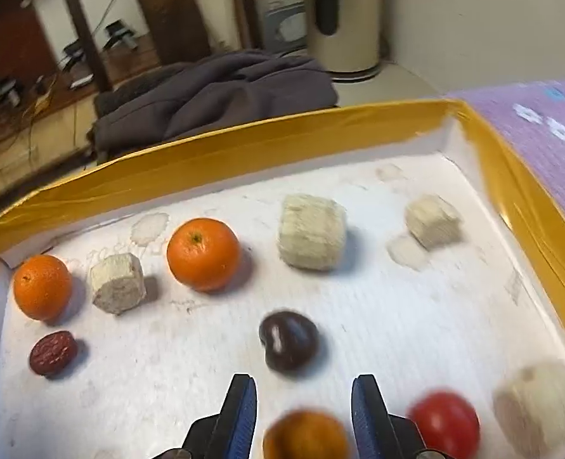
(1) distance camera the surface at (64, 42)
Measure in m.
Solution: 1.49 m
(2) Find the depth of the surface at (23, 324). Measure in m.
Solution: 0.19 m
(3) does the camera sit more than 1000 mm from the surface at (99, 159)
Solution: no
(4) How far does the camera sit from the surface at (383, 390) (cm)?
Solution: 15 cm
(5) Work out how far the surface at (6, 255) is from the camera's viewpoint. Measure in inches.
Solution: 8 in
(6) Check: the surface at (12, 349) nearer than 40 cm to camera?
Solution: yes
